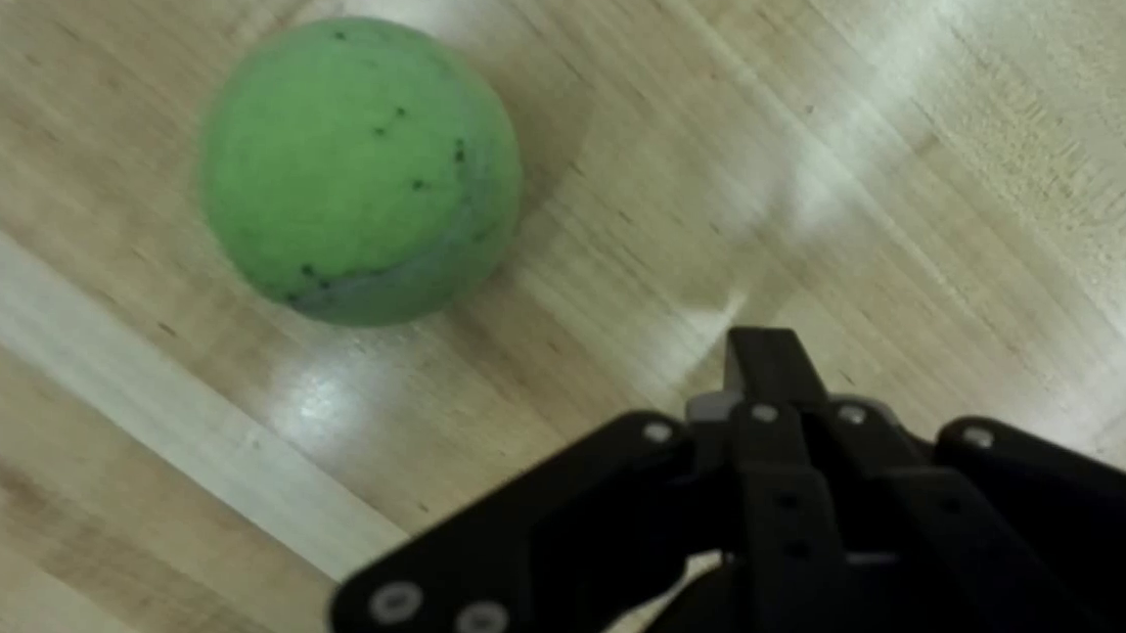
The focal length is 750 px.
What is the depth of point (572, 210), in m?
0.202
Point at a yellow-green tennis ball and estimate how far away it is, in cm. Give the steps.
Position in the image: (358, 141)
Endpoints: (342, 322), (378, 21)
Apparent size = √((378 - 342)² + (322 - 21)²) = 303 px
Real size ≈ 6.0 cm
Distance from the camera = focal length · real size / apparent size = 750 · 6.0 / 303 = 14.9 cm
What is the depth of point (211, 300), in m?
0.205
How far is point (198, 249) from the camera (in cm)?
20.1
